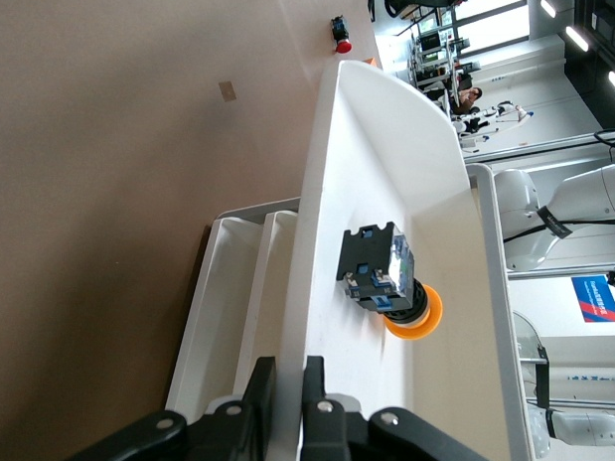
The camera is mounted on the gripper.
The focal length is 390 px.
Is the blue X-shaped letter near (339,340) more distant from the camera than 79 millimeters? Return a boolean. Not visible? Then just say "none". none
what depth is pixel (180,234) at 384 millimeters.
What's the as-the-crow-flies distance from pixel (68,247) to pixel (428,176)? 279 millimeters.
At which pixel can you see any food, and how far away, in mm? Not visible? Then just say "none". none
